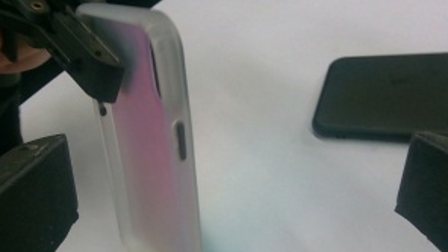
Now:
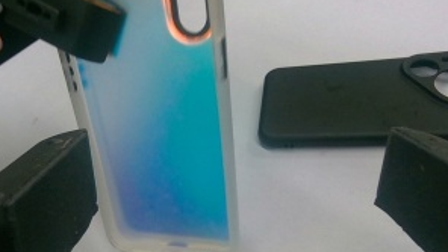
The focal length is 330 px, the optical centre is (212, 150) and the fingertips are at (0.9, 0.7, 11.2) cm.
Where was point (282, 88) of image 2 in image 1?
[344, 78]
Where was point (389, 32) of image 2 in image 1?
out of view
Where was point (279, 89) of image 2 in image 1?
[341, 79]
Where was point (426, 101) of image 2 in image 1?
out of view
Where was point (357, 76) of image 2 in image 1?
[429, 69]
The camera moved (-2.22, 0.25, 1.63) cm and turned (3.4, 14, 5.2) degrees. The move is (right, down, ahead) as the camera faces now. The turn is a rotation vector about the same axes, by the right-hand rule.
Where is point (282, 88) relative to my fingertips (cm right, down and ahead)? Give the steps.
Same point in image 1: (344, 78)
Lens distortion: small
With the camera's turn undone = (344, 78) rotated by (-3.4, -14, -5.2) degrees = (251, 95)
Shift in x = 251 - 282 = -31 px
Pixels from centre = 251 - 212 = 39 px
Depth = (focal length · move right - pixels from centre · move ahead) / shift = (330 · (-2.22) - 39 · 1.63) / (-31) = (-732.6 - 63.57) / (-31) = -796.17 / (-31) = 25.7 cm
Right of the camera = (x - centre x) · depth / focal length = (282 - 212) · 25.7 / 330 = 5.5 cm
Down from the camera = (y - centre y) · depth / focal length = (88 - 150) · 25.7 / 330 = -4.8 cm
From the fingertips = (right, down, depth) - fingertips = (5.5, -4.8, 25.7) - (0.9, 0.7, 11.2) = (4.6, -5.5, 14.5) cm
Would closing now pinch that exact spot? no
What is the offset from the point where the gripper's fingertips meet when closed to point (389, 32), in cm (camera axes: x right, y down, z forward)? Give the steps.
Same point in image 1: out of view, so can't triangulate
Estimated depth ≈ 27.9 cm
Right of the camera ≈ 15.1 cm
Down from the camera ≈ -10.1 cm
From the fingertips = (right, down, depth) - fingertips = (15.1, -10.1, 27.9) - (0.9, 0.7, 11.2) = (14.2, -10.8, 16.7) cm
Would closing now pinch that exact spot? no
